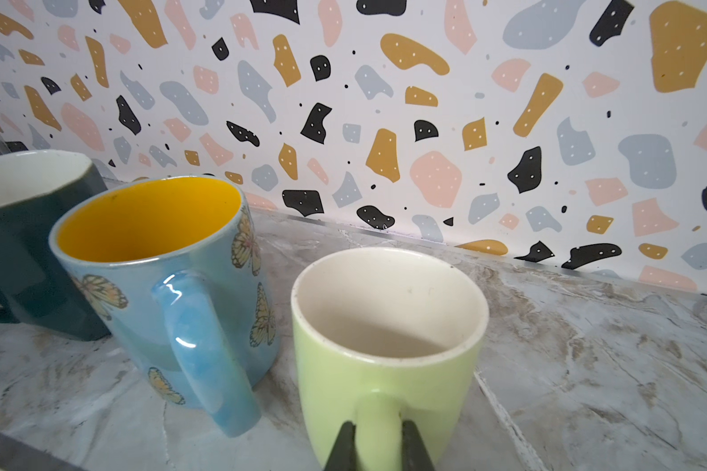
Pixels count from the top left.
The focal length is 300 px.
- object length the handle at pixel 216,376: 0.08 m
